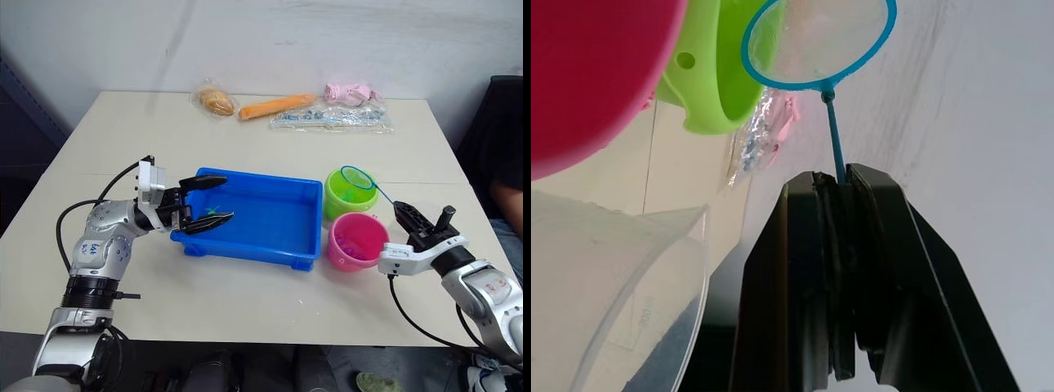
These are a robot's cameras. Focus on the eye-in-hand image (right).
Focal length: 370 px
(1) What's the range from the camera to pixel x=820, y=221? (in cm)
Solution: 6.9 centimeters
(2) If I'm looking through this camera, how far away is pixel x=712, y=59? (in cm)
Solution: 16.7 centimeters
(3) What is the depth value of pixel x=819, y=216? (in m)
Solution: 0.070 meters
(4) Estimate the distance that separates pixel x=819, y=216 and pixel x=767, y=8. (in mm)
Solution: 143 millimeters
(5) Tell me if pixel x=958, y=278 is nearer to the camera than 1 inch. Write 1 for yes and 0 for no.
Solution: 0
